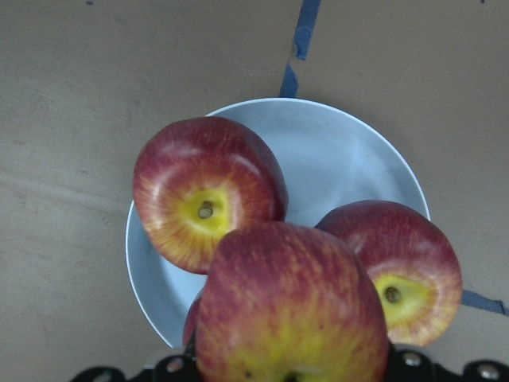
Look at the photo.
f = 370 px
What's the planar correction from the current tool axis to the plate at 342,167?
Right 4.0 centimetres, up 6.7 centimetres.
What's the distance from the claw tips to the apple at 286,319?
6.4 centimetres.
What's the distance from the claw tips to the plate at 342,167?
10.6 centimetres.
